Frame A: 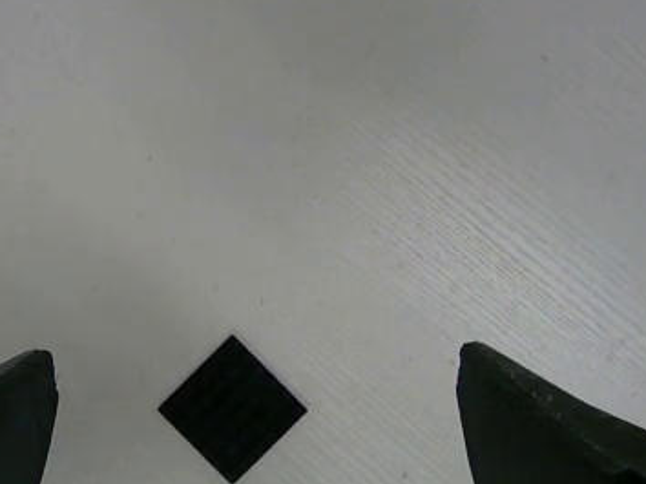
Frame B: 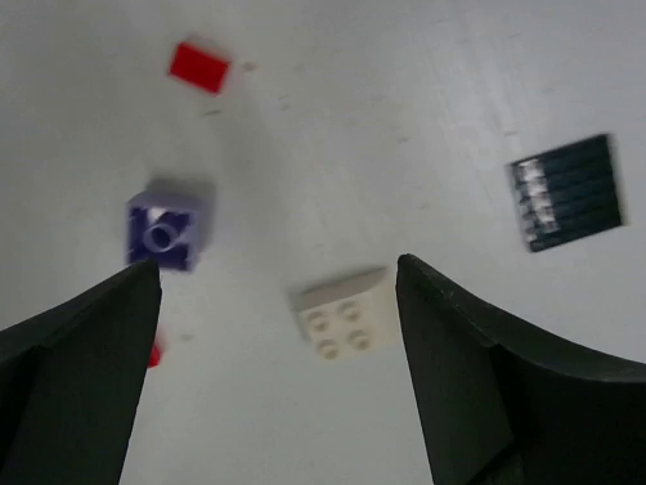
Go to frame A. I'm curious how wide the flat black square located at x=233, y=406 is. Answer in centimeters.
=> Probably around 4.8 cm.
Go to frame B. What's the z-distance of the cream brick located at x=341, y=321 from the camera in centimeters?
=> Roughly 24.6 cm.
